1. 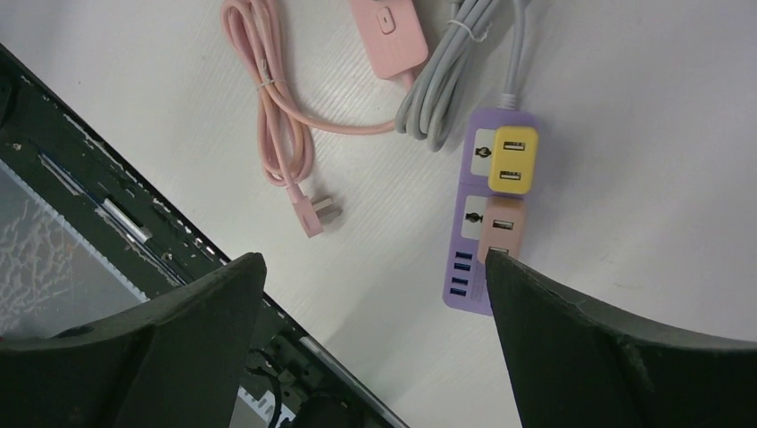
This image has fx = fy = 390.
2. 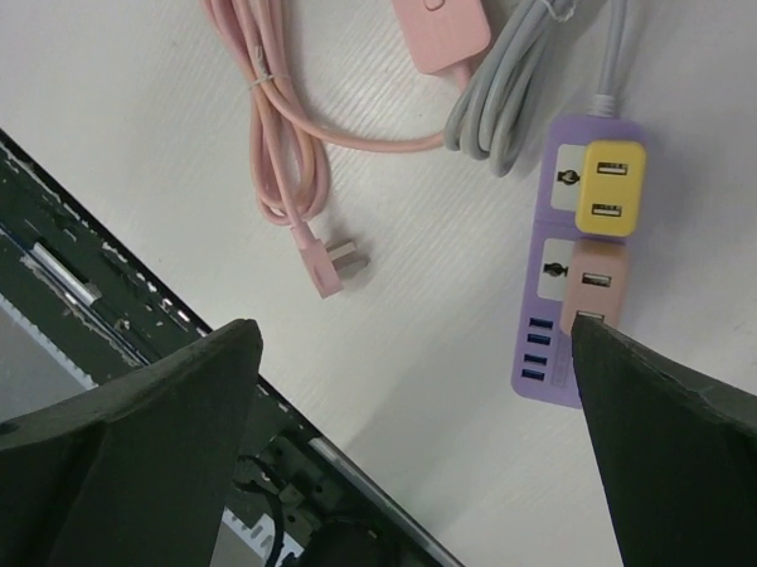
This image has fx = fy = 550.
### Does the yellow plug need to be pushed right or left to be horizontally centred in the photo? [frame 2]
Left

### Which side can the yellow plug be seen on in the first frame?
Right

